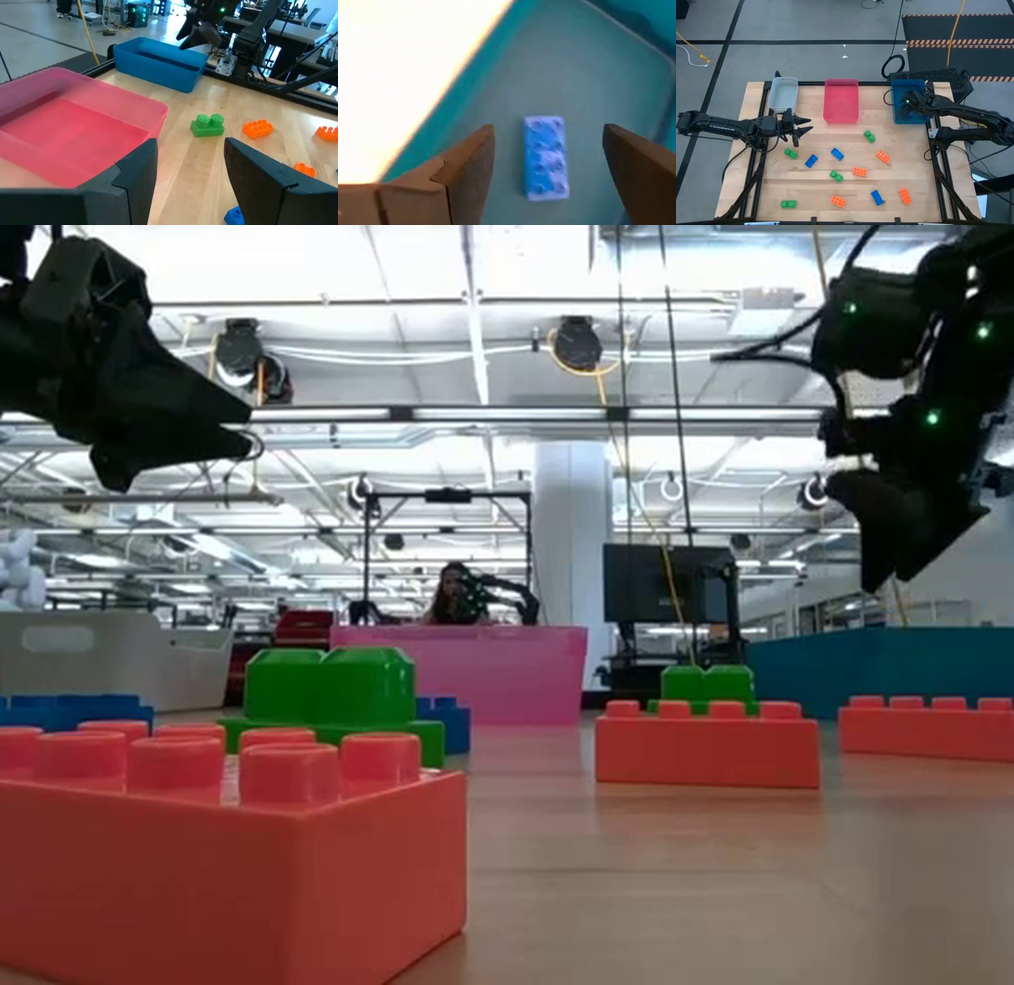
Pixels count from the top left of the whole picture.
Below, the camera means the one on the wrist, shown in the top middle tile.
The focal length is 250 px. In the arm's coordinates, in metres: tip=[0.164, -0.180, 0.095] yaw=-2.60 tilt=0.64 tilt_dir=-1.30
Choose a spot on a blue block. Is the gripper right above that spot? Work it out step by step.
Blue block: at (545, 158)
Where the gripper would land: (514, 143)
Gap right in the picture ≈ 0.021 m
Gap up in the picture ≈ -0.012 m
Picture right, in the arm's axes = (cos(yaw), sin(yaw)) = (cos(-2.60), sin(-2.60)) = (-0.857, -0.516)
Picture up, in the arm's axes = (-sin(yaw), cos(yaw)) = (0.516, -0.857)
Move = gap right × picture right + gap up × picture up = 0.021 × (-0.857, -0.516) + (-0.012) × (0.516, -0.857) = (-0.024, -0.001) m
Target = tip + move = (0.164, -0.180) + (-0.024, -0.001) = (0.140, -0.181) m
Distance to move = √((-0.024)² + (-0.001)²) = 0.024 m
Lined up (within 0.02 m)? 0.024 ≥ 0.02, so no
